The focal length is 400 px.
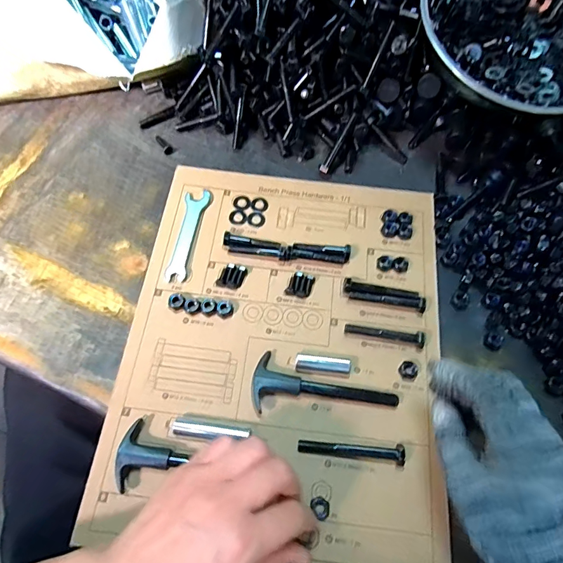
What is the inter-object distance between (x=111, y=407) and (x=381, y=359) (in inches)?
9.95

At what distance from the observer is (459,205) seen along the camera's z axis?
455mm

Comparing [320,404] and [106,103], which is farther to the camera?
[106,103]

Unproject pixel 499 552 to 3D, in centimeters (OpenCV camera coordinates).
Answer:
(13.2, 16.4, 23.8)

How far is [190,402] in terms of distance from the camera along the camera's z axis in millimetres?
366

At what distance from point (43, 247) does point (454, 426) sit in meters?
0.431

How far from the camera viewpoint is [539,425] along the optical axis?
252 mm

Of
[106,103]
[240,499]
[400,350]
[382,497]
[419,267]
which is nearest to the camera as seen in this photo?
[240,499]

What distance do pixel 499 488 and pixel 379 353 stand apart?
0.520ft

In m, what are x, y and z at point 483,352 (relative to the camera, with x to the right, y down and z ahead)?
(0.199, 0.070, 0.391)

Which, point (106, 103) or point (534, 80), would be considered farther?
point (106, 103)

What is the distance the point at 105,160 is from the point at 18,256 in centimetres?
14.8

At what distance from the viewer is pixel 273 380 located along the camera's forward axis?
359 mm

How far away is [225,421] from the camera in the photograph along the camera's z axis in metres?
0.358

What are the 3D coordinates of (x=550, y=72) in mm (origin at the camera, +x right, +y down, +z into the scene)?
(289, -224, 434)

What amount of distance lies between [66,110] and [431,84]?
0.447 m

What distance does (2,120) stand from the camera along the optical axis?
0.501 metres

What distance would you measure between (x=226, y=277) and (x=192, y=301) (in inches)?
1.71

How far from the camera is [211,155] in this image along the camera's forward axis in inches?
19.26

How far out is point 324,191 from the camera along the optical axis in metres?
0.466

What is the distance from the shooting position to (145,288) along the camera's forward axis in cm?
40.9

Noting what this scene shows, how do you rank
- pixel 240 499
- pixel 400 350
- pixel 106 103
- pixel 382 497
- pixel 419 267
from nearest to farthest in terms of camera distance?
pixel 240 499, pixel 382 497, pixel 400 350, pixel 419 267, pixel 106 103

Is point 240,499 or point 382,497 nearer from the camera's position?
point 240,499
